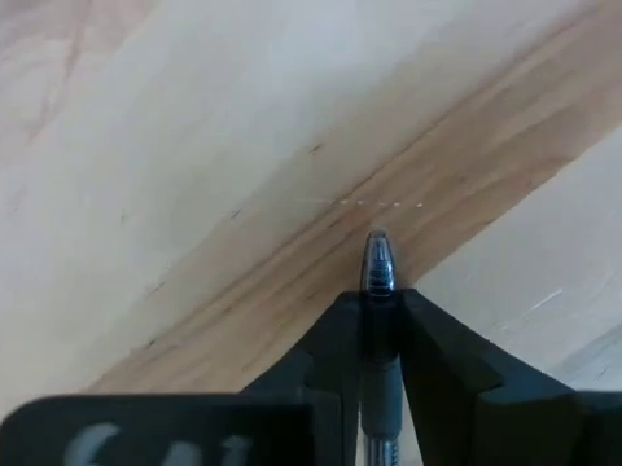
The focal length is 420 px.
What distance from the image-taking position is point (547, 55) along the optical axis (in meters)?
0.086

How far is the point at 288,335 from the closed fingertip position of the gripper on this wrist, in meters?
0.024

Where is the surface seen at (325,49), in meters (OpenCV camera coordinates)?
(0.003, -0.039, 0.090)

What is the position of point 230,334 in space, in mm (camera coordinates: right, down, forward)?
(-21, 27, 112)

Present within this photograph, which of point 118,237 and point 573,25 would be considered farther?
point 118,237

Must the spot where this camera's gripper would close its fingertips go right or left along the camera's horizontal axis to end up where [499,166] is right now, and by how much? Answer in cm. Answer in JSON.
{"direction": "right", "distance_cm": 2.6}

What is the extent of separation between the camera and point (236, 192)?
10.1 centimetres

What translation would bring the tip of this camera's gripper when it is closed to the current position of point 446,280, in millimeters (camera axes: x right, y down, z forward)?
(16, -8, -6)

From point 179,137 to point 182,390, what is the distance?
0.069 meters

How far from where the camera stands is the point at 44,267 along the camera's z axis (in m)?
0.112

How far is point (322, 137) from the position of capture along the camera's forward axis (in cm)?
9.6

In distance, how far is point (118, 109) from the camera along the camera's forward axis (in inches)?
3.88

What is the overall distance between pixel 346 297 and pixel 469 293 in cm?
3.1

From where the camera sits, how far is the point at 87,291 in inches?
4.44

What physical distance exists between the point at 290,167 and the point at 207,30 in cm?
3.4

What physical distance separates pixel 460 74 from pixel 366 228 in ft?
0.132

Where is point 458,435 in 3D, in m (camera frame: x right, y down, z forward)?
(0.023, 0.032, 0.065)

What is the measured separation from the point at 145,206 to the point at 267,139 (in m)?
0.035

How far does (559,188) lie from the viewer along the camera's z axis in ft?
0.306

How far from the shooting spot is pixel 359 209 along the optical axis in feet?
0.326

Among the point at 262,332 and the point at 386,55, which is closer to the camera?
the point at 386,55

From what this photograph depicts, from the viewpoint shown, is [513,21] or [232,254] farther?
[232,254]

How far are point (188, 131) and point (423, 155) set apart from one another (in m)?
0.054

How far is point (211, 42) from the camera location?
0.303 feet

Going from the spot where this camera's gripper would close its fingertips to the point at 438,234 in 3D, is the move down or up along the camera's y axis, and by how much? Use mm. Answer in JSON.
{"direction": "up", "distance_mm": 20}
